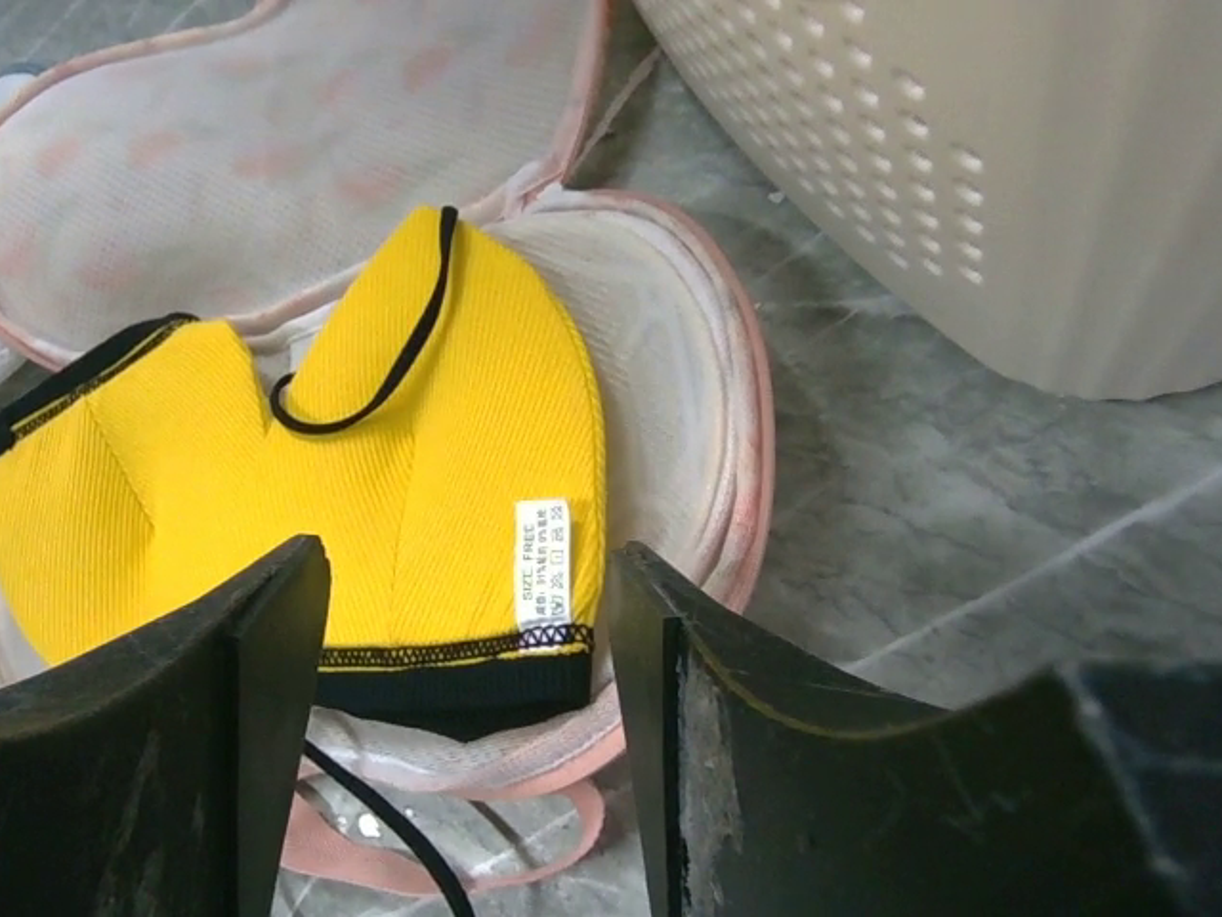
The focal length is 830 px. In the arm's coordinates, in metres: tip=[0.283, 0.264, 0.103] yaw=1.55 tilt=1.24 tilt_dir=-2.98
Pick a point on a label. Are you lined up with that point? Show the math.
Label: at (543, 554)
Going straight down, the gripper lands at: (576, 598)
Gap right in the image ≈ -0.008 m
Gap up in the image ≈ 0.011 m
Image right, in the arm's axes = (cos(yaw), sin(yaw)) = (cos(1.55), sin(1.55)) = (0.021, 1.000)
Image up, in the arm's axes = (-sin(yaw), cos(yaw)) = (-1.000, 0.021)
Move = gap right × image right + gap up × image up = -0.008 × (0.021, 1.000) + 0.011 × (-1.000, 0.021) = (-0.011, -0.008) m
Target = tip + move = (0.283, 0.264) + (-0.011, -0.008) = (0.272, 0.256) m
Distance to move = √((-0.011)² + (-0.008)²) = 0.014 m
Lined up (within 0.02 m)? 0.014 < 0.02, so yes
